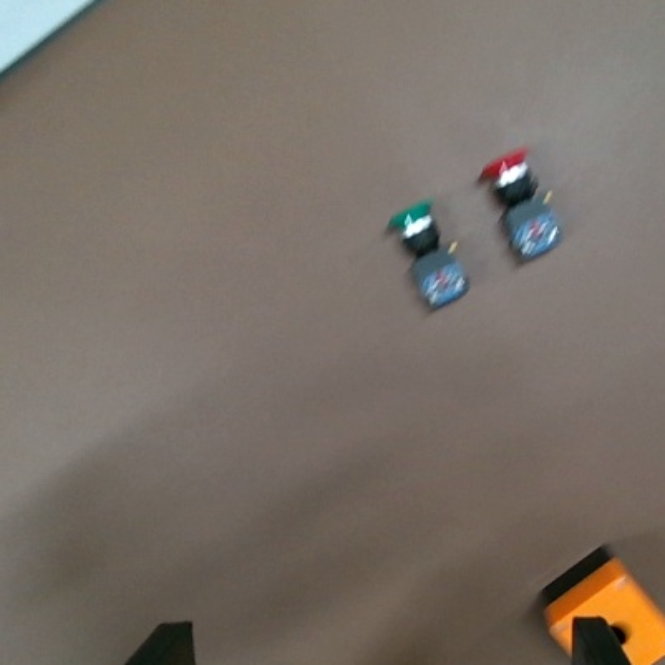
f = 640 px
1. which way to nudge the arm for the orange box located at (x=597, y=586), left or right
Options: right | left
right
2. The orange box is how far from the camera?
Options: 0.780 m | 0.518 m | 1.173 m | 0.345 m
0.518 m
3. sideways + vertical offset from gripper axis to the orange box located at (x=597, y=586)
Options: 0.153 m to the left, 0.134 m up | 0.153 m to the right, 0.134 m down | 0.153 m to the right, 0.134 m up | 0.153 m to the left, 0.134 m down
0.153 m to the right, 0.134 m down
